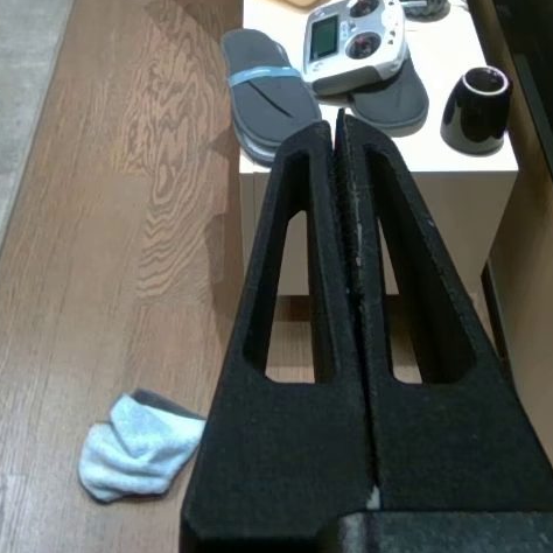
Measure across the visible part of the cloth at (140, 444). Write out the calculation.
True size ≈ 17.0 cm
Opposite edges: (111, 502), (164, 398)
Size in the image = sqrt((164 - 111)^2 + (502 - 398)^2) = 117 px
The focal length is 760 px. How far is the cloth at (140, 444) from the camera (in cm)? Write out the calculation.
Depth = focal length * true size / size in the image = 760 * 17.0 / 117 = 110.4 cm
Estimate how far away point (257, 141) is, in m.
1.01
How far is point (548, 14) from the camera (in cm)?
112.1
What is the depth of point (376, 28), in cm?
109.1
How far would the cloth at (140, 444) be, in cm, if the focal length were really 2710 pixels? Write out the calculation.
Depth = focal length * true size / size in the image = 2710 * 17.0 / 117 = 393.8 cm
